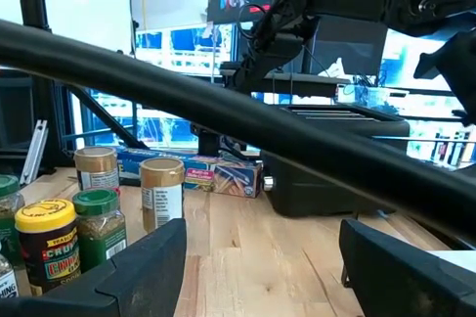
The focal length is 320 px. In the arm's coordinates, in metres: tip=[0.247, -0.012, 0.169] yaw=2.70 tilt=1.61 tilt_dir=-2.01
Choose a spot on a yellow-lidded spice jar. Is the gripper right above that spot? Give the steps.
Yellow-lidded spice jar: at (46, 218)
Going straight down, the gripper lands: below the image
Gap right in the image: about -0.171 m
Gap up in the image: about 0.151 m
Image right, in the arm's axes = (cos(yaw), sin(yaw)) = (cos(2.70), sin(2.70)) = (-0.904, 0.427)
Image up, in the arm's axes = (-sin(yaw), cos(yaw)) = (-0.427, -0.904)
Move = gap right * image right + gap up * image up = -0.171 * (-0.904, 0.427) + 0.151 * (-0.427, -0.904) = (0.090, -0.210) m
Goal = tip + move = (0.247, -0.012) + (0.090, -0.210) = (0.337, -0.222) m
Length of the move = sqrt(0.090^2 + (-0.210)^2) = 0.228 m
Lined up (within 0.02 m)? 0.228 >= 0.02, so no
